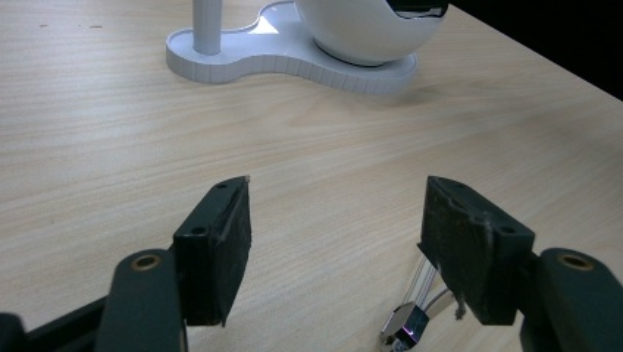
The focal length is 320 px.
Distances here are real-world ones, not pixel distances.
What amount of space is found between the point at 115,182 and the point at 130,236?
0.110 ft

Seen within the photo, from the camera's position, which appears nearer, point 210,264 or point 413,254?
point 210,264

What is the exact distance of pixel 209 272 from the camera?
0.07 m

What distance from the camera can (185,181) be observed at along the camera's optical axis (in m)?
0.17

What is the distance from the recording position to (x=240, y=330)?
12.3 centimetres

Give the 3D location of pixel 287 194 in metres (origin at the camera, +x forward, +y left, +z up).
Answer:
(0.178, 0.014, -0.010)

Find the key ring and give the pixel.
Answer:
[403,327]

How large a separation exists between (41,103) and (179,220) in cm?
11.3

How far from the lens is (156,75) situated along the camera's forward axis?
0.733ft

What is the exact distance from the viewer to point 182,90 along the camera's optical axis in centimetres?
22.0

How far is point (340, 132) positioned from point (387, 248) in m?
0.10

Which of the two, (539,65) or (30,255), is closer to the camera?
(30,255)

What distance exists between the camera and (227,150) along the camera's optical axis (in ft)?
0.62

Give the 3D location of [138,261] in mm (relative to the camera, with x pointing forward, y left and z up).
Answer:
(65, 35, -18)

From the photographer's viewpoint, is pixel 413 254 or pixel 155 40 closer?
pixel 413 254

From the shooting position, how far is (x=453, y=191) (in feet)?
0.29

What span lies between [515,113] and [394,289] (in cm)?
28.4

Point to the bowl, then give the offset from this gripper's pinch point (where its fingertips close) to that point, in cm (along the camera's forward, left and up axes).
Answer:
[368,22], offset (12.1, -3.2, 12.1)

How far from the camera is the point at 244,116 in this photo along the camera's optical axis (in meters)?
0.22
